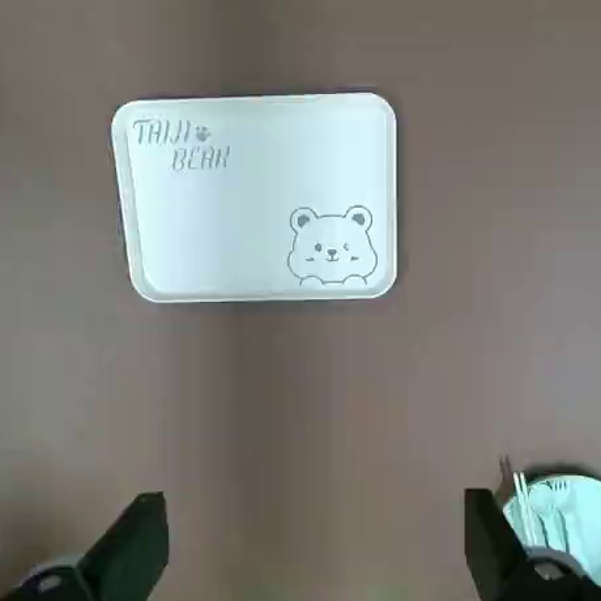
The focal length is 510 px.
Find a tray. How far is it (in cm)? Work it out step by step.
Location: (255, 196)
Endpoints: (121, 203), (397, 194)
Apparent size = √((397 - 121)² + (203 - 194)²) = 276 px
True size ≈ 31.1 cm
Distance from the camera = focal length · true size / apparent size = 510 · 31.1 / 276 = 57.5 cm
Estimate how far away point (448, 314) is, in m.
0.593
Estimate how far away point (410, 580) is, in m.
0.687
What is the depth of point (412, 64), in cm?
52.7
